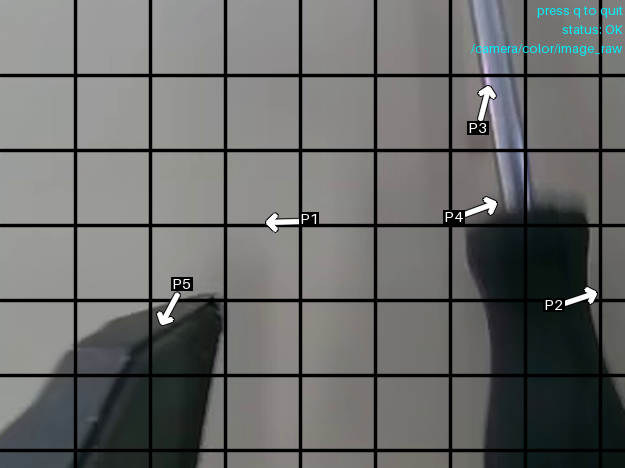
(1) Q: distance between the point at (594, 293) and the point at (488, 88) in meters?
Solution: 0.035
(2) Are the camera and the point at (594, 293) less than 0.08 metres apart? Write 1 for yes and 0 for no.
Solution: 0
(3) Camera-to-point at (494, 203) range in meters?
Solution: 0.122
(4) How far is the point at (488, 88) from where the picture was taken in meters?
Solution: 0.124
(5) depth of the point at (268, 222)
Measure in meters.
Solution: 0.126
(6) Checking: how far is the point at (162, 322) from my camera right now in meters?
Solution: 0.089
